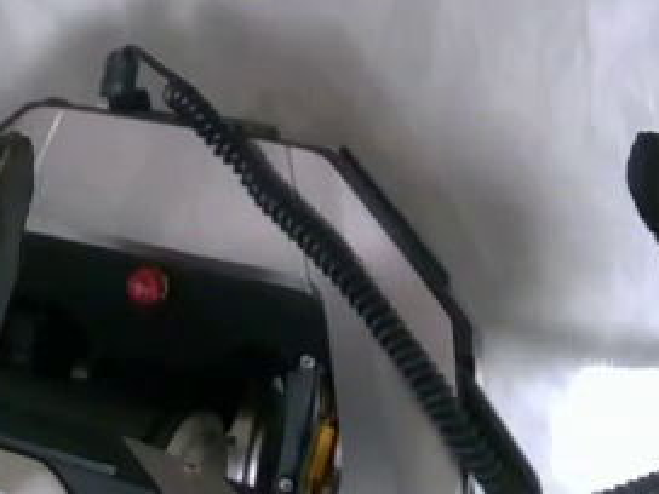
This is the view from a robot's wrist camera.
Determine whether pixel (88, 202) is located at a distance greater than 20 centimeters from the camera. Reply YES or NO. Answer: YES
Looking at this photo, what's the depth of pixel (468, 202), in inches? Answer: about 29.9 inches
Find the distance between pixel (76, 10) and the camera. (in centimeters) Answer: about 83.5 centimeters
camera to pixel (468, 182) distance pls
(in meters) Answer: about 0.758 meters
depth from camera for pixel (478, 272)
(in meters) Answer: about 0.766 meters
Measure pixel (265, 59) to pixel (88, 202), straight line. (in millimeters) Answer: about 288 millimeters
